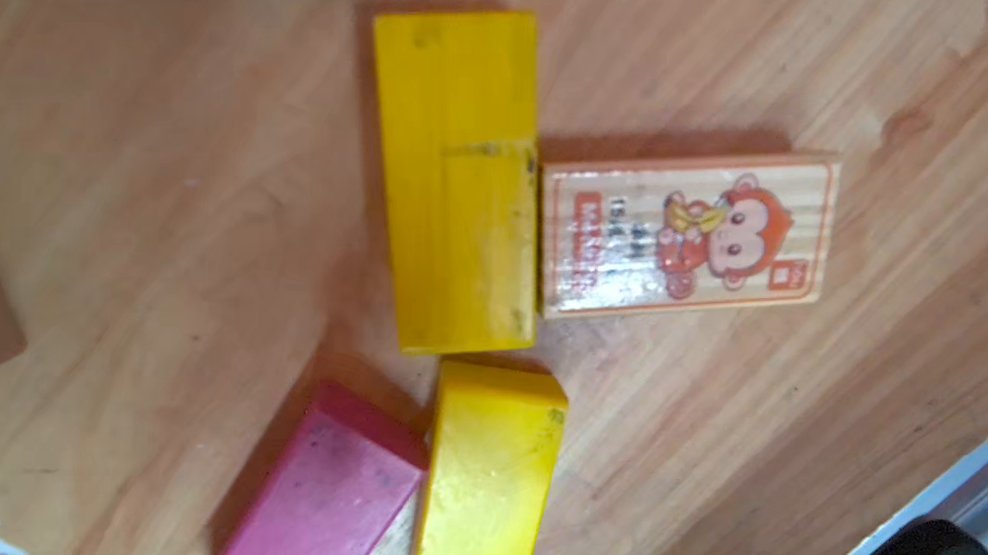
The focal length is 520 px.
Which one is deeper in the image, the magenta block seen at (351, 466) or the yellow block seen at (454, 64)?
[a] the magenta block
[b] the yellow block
[a] the magenta block
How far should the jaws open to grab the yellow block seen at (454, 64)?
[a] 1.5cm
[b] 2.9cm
[b] 2.9cm
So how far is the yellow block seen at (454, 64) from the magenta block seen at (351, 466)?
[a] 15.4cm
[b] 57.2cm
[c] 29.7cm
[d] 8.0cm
[d] 8.0cm
